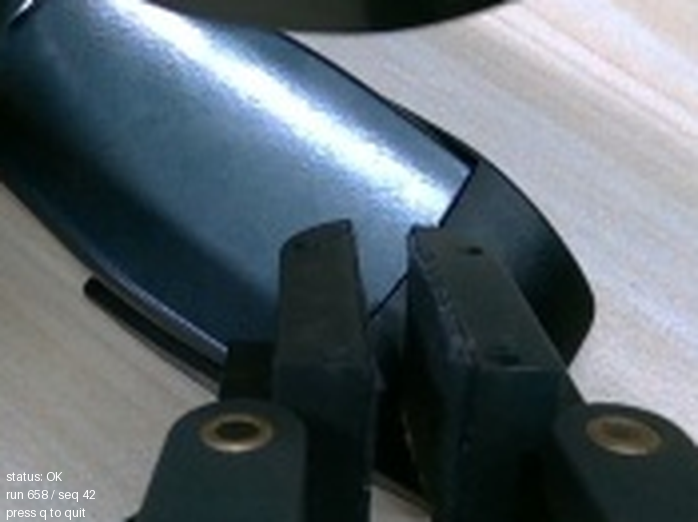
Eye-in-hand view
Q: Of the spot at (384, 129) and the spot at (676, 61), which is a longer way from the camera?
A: The spot at (676, 61).
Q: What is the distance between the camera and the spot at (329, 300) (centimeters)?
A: 8.2 cm.
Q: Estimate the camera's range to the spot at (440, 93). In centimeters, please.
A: 14.4 cm.
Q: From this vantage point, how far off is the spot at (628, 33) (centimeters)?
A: 14.9 cm.
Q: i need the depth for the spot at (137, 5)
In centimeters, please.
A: 13.2 cm.
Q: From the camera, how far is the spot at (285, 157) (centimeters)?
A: 12.2 cm.
